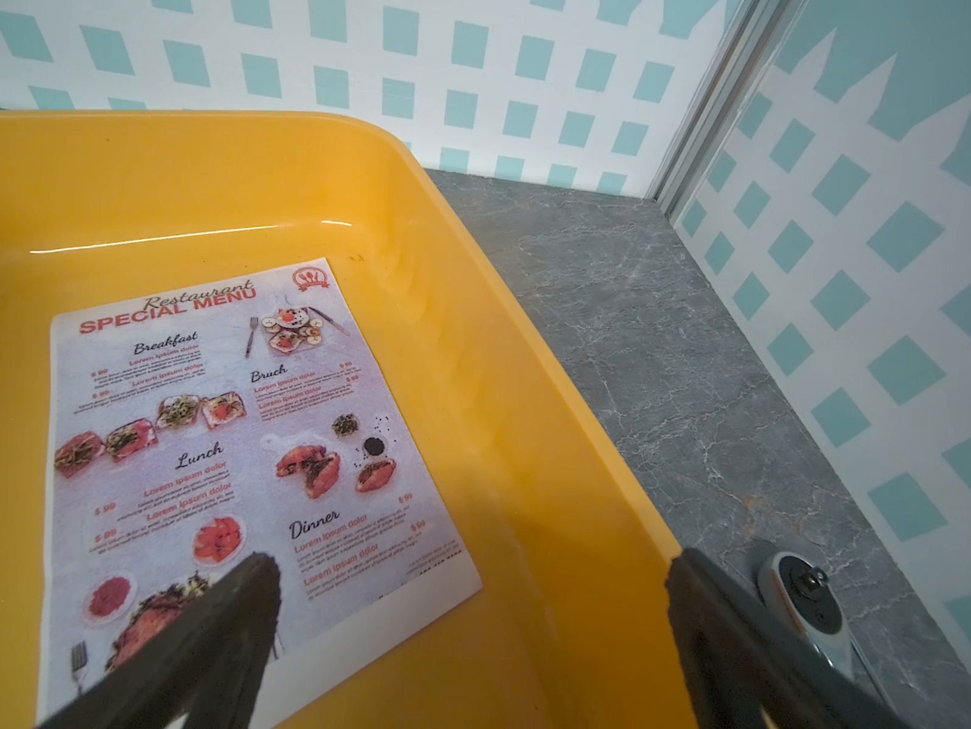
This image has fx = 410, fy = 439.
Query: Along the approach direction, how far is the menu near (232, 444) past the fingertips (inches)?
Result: 3.4 in
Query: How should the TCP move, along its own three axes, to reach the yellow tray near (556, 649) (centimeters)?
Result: 3.2 cm to the right; 7.7 cm down; 3.1 cm forward
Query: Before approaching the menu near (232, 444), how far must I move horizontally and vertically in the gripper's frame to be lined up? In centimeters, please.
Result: 11.0 cm to the left; 2.9 cm down
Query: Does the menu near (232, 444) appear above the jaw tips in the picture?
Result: Yes
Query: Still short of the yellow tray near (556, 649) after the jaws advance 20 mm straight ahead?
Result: Yes
